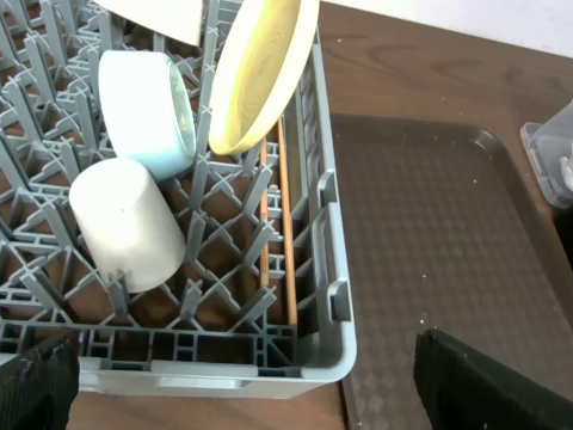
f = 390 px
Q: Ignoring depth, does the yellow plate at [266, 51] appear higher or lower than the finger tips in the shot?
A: Higher.
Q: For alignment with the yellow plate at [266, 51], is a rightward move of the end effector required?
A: Yes.
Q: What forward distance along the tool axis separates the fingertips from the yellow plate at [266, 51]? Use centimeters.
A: 32.0
